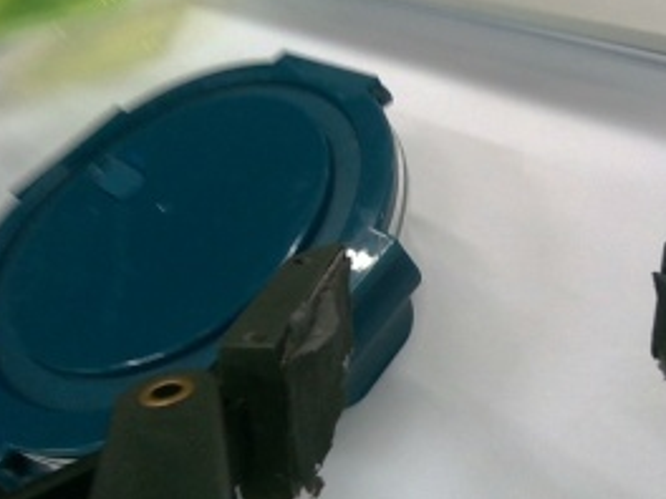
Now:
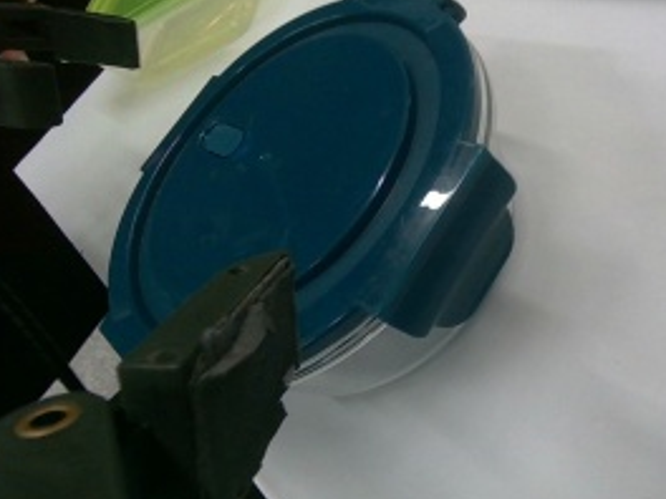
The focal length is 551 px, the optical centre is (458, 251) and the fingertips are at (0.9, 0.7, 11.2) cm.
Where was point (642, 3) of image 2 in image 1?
[549, 111]
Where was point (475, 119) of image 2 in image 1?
[390, 208]
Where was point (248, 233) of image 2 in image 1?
[135, 285]
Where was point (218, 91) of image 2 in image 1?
[120, 126]
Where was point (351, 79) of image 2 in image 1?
[271, 144]
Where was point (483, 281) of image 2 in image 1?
[378, 365]
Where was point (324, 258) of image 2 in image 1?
[217, 326]
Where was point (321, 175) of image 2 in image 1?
[226, 236]
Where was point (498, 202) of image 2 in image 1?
[402, 291]
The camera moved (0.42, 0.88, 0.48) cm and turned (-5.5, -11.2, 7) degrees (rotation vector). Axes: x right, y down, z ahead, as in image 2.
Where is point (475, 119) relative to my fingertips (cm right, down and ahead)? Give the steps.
Same point in image 1: (390, 208)
Lens distortion: small
Without the rotation = (390, 208) rotated by (5.5, 11.2, -7) degrees = (490, 157)
Disparity in y = 157 - 119 = 38 px
Pixels from centre = 157 - 251 = -94 px
Depth = (focal length * move down - pixels from centre * move ahead) / disparity = (551 * 0.88 - (-94) * 0.48) / 38 = (484.88 - (-45.12)) / 38 = 530 / 38 = 13.9 cm
Right of the camera = (x - centre x) * depth / focal length = (475 - 458) * 13.9 / 551 = 0.4 cm
Down from the camera = (y - centre y) * depth / focal length = (119 - 251) * 13.9 / 551 = -3.3 cm
Offset = (right, down, depth) - fingertips = (0.4, -3.3, 13.9) - (0.9, 0.7, 11.2) = (-0.5, -4.0, 2.7) cm
Between the fingers? no
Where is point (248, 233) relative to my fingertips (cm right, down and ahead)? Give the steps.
Same point in image 1: (135, 285)
Lens distortion: small
Without the rotation = (135, 285) rotated by (5.5, 11.2, -7) degrees = (270, 261)
Disparity in y = 261 - 233 = 28 px
Pixels from centre = 261 - 251 = 10 px
Depth = (focal length * move down - pixels from centre * move ahead) / disparity = (551 * 0.88 - 10 * 0.48) / 28 = (484.88 - 4.8) / 28 = 480.08 / 28 = 17.1 cm
Right of the camera = (x - centre x) * depth / focal length = (248 - 458) * 17.1 / 551 = -6.5 cm
Down from the camera = (y - centre y) * depth / focal length = (233 - 251) * 17.1 / 551 = -0.6 cm
Offset = (right, down, depth) - fingertips = (-6.5, -0.6, 17.1) - (0.9, 0.7, 11.2) = (-7.4, -1.3, 5.9) cm
Between the fingers? no
